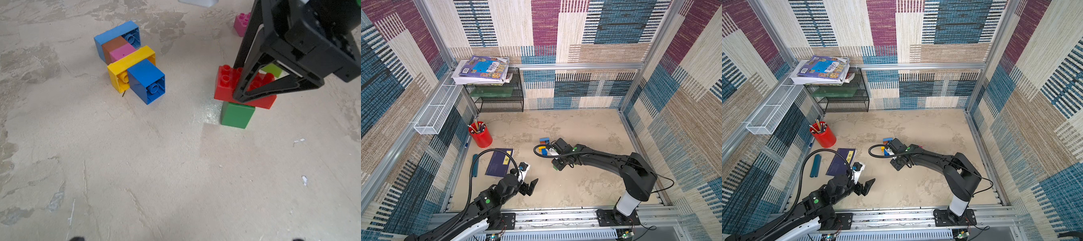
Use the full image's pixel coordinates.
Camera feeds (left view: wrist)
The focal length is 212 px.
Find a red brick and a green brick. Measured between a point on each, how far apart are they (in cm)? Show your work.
Red brick: at (224, 80), depth ≈ 22.6 cm
Green brick: at (237, 115), depth ≈ 24.6 cm
Offset across the image ≈ 3.8 cm
Depth offset = 24.6 - 22.6 = 2.0 cm
Distance = √(offset across the image² + depth offset²) = √(3.8² + 2.0²) = 4.3 cm
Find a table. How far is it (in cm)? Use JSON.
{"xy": [193, 181], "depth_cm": 22.2}
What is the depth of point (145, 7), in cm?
37.8
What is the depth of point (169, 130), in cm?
25.1
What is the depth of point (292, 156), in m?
0.247
